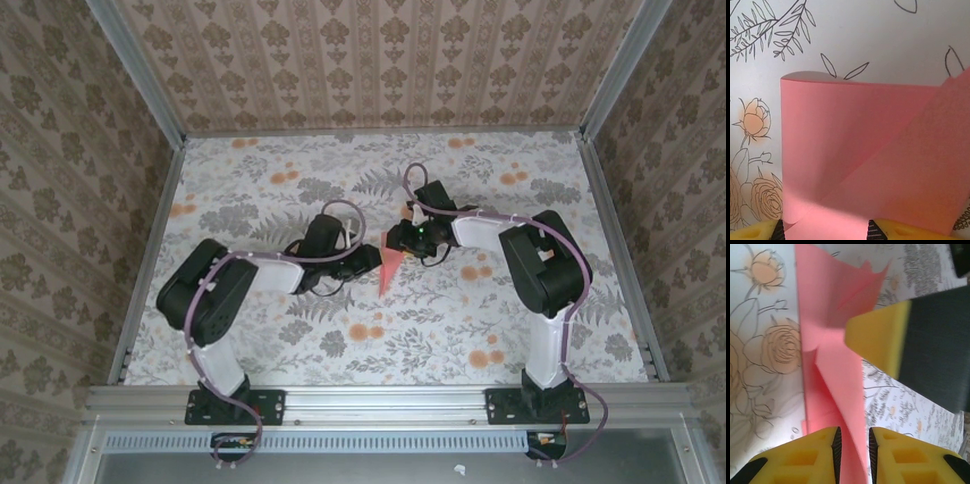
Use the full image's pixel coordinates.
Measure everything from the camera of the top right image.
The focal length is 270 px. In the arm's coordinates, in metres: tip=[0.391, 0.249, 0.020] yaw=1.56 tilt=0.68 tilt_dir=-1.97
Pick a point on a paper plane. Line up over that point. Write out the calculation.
Paper plane: pixel (879, 149)
Going straight down, the gripper lands at: (839, 222)
Offset right in the picture ≈ 0.016 m
Offset up in the picture ≈ 0.030 m
Picture right, in the arm's axes = (cos(yaw), sin(yaw)) = (cos(1.56), sin(1.56)) = (0.011, 1.000)
Picture up, in the arm's axes = (-sin(yaw), cos(yaw)) = (-1.000, 0.011)
Move = offset right · picture right + offset up · picture up = 0.016 · (0.011, 1.000) + 0.030 · (-1.000, 0.011) = (-0.030, 0.016) m
Target = tip + move = (0.391, 0.249) + (-0.030, 0.016) = (0.361, 0.265) m
Length of the move = √((-0.030)² + 0.016²) = 0.034 m
Lined up before the move (within 0.02 m)? 0.034 ≥ 0.02, so no
